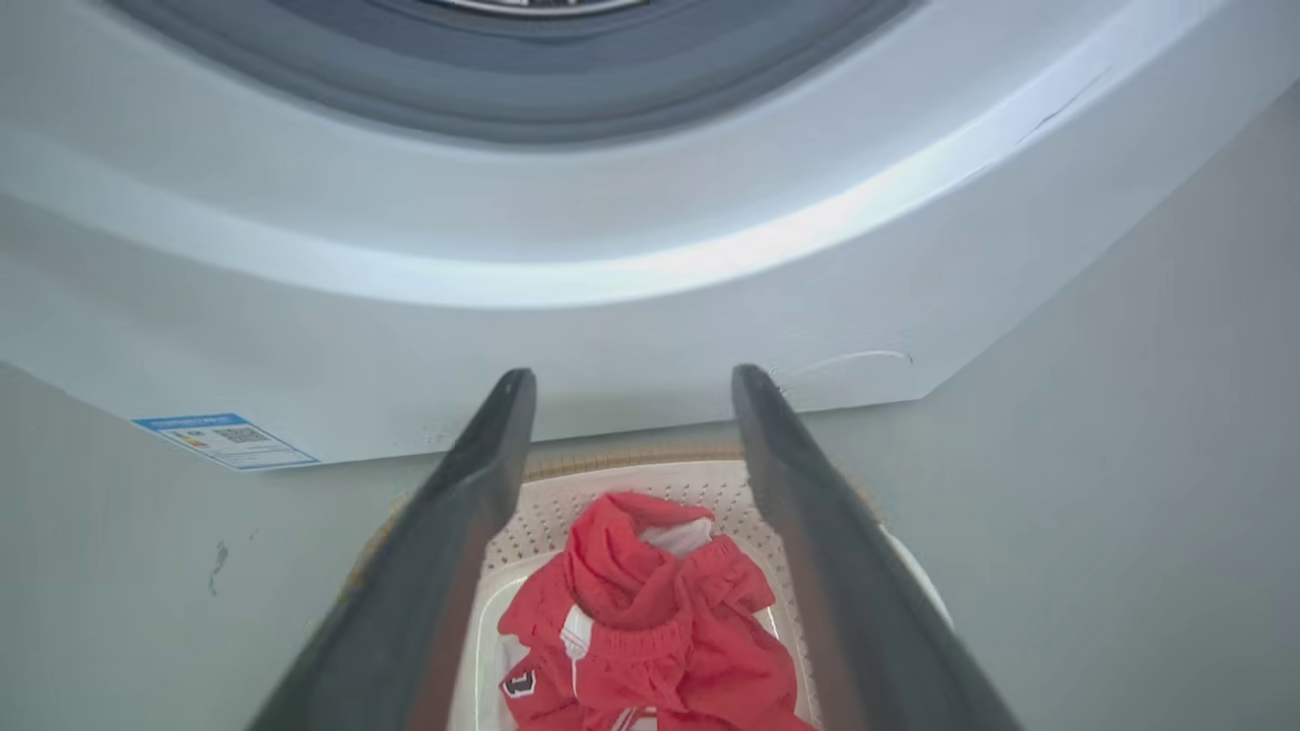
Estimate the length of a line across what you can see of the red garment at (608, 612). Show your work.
Actual size: about 16.4 cm
Edges: (506, 612), (756, 612)
Apparent size = 756 - 506 = 250 px
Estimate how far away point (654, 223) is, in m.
0.235
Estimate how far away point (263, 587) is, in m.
0.389
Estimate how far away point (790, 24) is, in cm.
16.2
